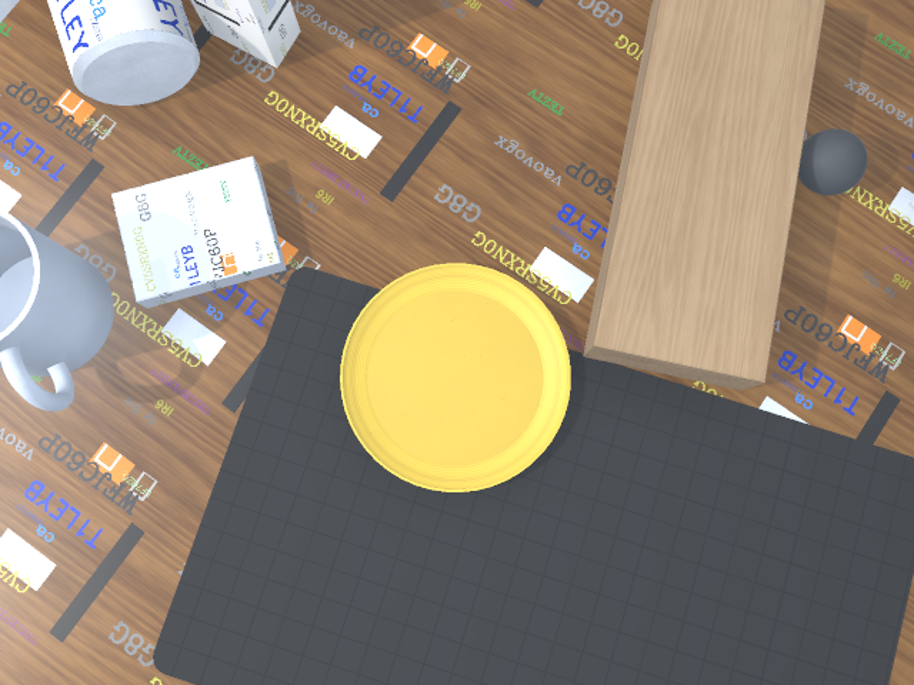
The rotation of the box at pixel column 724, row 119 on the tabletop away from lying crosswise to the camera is 78 degrees.
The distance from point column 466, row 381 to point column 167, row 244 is 19.7 centimetres.
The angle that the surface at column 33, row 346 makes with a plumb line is 0 degrees.
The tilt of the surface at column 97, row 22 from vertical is 81 degrees.
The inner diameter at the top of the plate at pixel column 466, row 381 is 13.4 centimetres.
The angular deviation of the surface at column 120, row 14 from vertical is 78 degrees.
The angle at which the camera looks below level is 81 degrees.
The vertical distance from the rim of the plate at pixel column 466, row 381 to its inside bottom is 0.8 centimetres.
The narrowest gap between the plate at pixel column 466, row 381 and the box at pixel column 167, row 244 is 5.6 centimetres.
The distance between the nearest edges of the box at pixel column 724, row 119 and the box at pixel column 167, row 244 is 18.9 centimetres.
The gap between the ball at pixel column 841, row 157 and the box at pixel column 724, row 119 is 0.6 centimetres.
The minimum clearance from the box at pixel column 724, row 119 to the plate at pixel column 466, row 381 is 1.0 centimetres.
